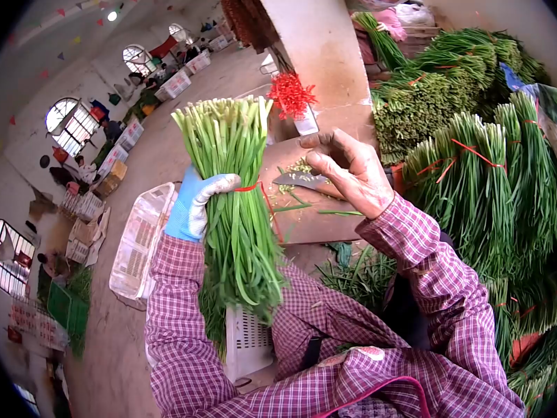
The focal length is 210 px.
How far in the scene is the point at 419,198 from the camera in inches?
25.55

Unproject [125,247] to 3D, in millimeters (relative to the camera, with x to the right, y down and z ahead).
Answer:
(-958, 245, 1068)

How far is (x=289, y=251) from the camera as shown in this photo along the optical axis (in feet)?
3.170

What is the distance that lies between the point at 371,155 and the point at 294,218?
40.9 cm

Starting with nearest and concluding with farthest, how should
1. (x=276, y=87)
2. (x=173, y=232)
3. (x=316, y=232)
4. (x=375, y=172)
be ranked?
(x=375, y=172) < (x=173, y=232) < (x=316, y=232) < (x=276, y=87)

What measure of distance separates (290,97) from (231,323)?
0.767 m

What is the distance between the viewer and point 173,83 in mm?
3035

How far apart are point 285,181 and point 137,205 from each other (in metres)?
1.127

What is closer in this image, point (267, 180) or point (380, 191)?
point (380, 191)

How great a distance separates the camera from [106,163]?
8.734 feet

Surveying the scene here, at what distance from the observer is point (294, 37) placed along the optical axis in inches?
21.63

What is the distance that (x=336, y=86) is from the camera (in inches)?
27.73

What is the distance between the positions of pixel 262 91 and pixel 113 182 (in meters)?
2.761

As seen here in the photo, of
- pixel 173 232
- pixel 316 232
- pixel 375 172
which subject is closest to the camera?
pixel 375 172

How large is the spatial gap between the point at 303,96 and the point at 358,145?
1.913 ft

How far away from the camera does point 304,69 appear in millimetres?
657

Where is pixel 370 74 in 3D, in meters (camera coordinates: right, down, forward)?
(0.626, -0.923, 1.154)

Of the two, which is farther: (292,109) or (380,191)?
(292,109)

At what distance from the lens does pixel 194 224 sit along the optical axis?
286 mm

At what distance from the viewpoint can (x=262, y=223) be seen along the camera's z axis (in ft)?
1.123

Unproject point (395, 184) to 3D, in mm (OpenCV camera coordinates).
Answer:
(555, -115, 903)

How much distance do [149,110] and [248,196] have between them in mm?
4611

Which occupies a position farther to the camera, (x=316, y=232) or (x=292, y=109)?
(x=292, y=109)
